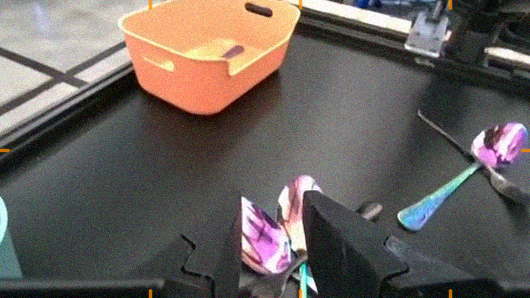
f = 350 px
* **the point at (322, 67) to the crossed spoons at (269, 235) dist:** 318mm
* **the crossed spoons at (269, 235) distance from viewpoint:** 258mm
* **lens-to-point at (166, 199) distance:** 299mm
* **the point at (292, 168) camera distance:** 346mm
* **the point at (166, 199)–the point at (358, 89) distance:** 298mm
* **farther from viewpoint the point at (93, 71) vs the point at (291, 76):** The point at (93, 71)
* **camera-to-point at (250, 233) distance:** 254mm
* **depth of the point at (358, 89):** 474mm
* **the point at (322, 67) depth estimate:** 508mm
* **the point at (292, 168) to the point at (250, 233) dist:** 108mm
